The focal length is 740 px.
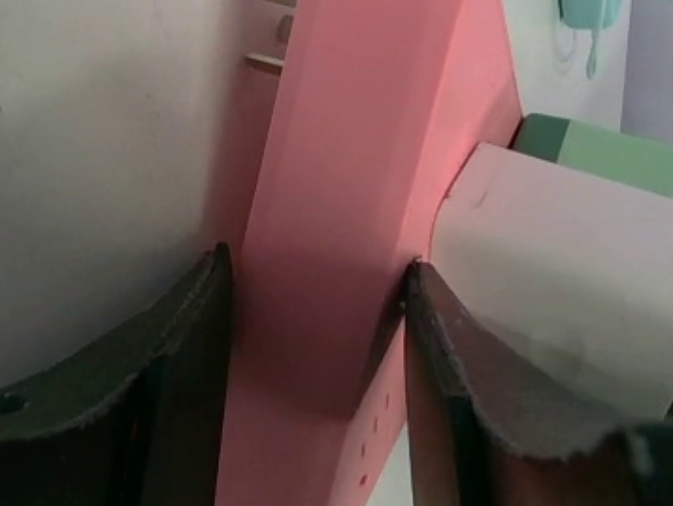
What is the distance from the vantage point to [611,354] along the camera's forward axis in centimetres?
14.6

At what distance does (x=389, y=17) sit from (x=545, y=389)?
0.223ft

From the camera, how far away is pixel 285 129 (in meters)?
0.130

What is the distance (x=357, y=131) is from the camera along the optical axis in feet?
0.415

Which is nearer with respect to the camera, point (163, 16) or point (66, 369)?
point (66, 369)

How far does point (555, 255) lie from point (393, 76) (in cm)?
5.1

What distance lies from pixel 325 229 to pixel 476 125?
47mm

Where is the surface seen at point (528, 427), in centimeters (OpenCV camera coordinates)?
(1.8, 1.6, 7.1)

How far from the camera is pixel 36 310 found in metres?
0.119

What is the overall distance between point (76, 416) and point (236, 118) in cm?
9.2

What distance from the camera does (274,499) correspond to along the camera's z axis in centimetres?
14.9

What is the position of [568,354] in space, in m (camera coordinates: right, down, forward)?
(0.046, 0.020, 0.149)

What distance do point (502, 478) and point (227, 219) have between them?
0.110 metres

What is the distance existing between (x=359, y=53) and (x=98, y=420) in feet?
0.253

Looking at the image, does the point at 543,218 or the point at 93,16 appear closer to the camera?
the point at 93,16

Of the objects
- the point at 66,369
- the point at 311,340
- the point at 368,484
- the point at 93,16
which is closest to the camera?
the point at 66,369

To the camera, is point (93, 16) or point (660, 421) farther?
point (93, 16)

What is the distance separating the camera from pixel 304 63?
127mm

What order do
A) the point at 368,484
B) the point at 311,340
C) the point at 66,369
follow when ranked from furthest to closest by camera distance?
the point at 368,484, the point at 311,340, the point at 66,369

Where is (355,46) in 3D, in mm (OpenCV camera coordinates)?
(3, -35, 124)

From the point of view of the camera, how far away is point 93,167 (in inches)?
4.80

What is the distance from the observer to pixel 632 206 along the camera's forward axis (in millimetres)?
151

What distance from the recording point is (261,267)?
13.8 centimetres
